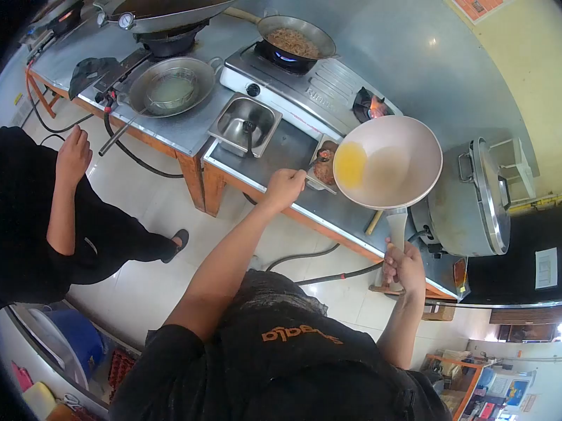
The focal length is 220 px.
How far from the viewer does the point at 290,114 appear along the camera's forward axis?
0.661 meters

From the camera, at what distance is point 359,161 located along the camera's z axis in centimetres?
61.5

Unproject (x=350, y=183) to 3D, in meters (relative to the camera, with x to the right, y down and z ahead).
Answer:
(0.202, -0.079, 0.603)

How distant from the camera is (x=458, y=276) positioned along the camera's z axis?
3.013ft

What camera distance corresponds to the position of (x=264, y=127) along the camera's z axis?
0.665 meters

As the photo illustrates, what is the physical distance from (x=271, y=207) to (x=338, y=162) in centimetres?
30.4

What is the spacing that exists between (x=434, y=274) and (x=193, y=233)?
4.835ft

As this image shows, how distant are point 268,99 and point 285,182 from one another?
0.383 meters

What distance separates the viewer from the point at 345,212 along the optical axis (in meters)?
0.733

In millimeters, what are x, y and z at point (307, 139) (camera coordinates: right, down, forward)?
(89, -247, 724)

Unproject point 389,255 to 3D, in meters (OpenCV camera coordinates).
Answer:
(0.215, 0.091, 0.387)

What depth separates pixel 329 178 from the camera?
65.7 centimetres

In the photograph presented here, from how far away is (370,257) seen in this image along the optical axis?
0.808 m

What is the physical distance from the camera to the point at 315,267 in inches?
64.82

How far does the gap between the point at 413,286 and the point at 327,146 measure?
48.0 cm

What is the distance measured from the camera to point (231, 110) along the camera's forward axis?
2.066 feet
